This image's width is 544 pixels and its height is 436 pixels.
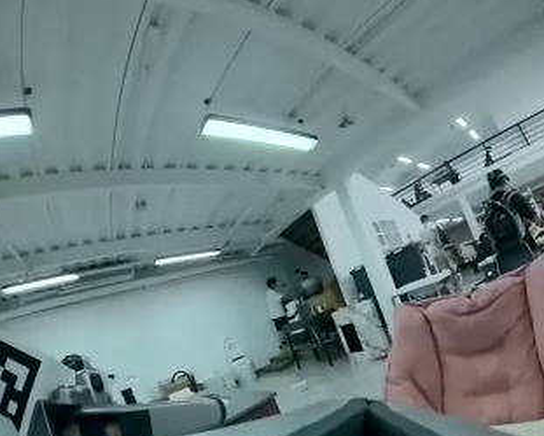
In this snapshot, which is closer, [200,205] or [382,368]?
[382,368]

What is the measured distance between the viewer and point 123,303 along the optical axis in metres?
4.696

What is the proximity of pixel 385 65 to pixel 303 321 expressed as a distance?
3.817 meters

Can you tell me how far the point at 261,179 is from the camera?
3701 millimetres

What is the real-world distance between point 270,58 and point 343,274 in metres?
3.154

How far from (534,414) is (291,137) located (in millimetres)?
2653

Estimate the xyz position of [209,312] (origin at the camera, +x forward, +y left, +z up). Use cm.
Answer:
(509.7, 128.4, -176.5)

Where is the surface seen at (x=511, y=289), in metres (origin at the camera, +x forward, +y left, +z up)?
(0.577, -0.738, -0.200)

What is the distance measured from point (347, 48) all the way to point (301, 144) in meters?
1.002

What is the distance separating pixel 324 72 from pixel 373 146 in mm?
1387

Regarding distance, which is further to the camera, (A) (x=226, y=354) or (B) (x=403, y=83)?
(A) (x=226, y=354)

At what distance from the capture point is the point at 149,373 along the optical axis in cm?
425.1

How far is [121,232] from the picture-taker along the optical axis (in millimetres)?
4013

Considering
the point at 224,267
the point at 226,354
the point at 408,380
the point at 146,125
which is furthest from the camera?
the point at 224,267

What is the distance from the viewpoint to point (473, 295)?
68.4 centimetres

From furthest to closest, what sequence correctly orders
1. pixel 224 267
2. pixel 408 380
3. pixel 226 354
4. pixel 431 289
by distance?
pixel 224 267 > pixel 226 354 > pixel 431 289 > pixel 408 380

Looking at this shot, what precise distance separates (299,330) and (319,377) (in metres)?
1.064

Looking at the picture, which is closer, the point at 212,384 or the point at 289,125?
the point at 289,125

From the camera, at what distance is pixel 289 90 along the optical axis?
2.492 m

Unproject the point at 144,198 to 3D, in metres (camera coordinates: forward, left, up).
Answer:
(3.473, 1.608, 0.272)

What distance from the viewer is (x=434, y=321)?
2.458 feet

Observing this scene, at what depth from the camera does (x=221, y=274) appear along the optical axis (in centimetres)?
551.8

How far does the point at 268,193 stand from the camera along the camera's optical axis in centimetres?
440.6
